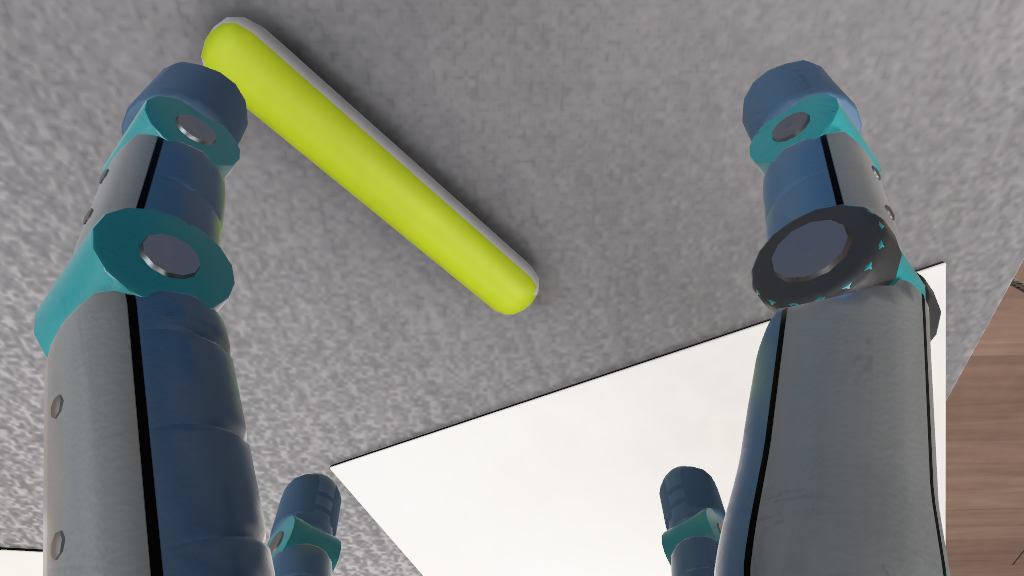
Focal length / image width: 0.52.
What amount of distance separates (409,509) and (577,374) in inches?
5.94

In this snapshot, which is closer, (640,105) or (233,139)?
(233,139)

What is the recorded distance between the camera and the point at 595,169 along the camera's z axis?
0.247 m

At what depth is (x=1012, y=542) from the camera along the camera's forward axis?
1.659 m

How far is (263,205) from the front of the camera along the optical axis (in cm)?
25.0

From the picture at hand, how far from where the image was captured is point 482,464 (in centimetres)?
33.9

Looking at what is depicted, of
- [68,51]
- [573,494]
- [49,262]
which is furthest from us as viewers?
[573,494]

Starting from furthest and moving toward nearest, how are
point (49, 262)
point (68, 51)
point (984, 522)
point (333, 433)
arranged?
point (984, 522)
point (333, 433)
point (49, 262)
point (68, 51)

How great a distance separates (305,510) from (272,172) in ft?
0.527

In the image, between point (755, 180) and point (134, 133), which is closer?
point (134, 133)

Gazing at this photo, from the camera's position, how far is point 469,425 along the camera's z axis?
1.054 feet

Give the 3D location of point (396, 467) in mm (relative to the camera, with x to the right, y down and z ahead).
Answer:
(-71, 111, 338)

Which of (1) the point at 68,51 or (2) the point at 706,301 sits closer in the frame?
(1) the point at 68,51

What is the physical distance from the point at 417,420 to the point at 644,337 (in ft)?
0.459

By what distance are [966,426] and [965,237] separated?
1.512 m

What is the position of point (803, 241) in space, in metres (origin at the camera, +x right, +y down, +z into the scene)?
(0.034, -0.005, 0.064)

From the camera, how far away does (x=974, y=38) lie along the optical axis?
0.223 meters

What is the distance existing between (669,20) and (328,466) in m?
0.306

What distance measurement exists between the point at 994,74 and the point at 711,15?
127mm

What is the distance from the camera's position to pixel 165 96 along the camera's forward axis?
3.18 inches

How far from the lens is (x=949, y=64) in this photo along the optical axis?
228 mm

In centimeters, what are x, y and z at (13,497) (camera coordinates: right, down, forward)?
(-31.5, 13.2, 34.5)

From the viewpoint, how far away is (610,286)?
0.279 m
